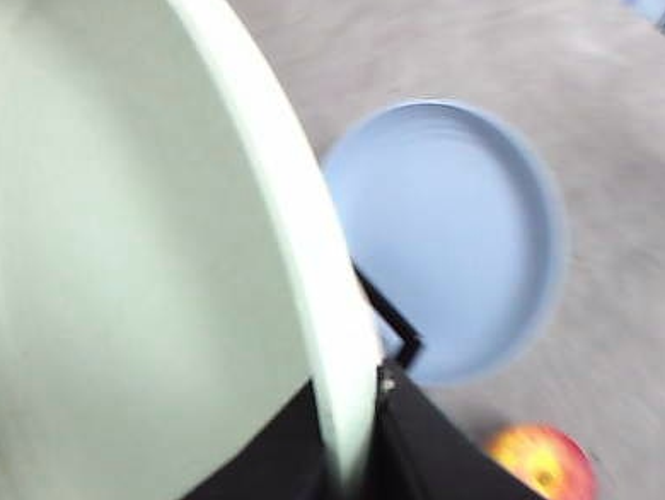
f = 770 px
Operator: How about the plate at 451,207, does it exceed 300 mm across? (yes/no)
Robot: No
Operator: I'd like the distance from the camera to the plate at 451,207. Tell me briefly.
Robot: Looks like 559 mm.
